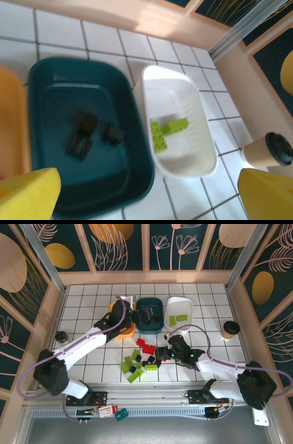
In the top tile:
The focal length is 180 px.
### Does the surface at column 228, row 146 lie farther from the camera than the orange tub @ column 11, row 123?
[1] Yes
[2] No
[1] Yes

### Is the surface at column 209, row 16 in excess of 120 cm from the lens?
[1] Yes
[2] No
[2] No

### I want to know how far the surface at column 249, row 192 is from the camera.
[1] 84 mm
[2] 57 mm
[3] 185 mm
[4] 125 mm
[1] 84 mm

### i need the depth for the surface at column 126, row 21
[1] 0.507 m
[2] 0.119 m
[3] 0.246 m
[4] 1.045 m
[1] 0.507 m

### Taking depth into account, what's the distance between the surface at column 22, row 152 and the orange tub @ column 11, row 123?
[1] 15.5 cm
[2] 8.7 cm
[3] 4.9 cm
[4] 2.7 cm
[2] 8.7 cm

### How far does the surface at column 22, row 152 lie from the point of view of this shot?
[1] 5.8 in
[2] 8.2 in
[2] 8.2 in

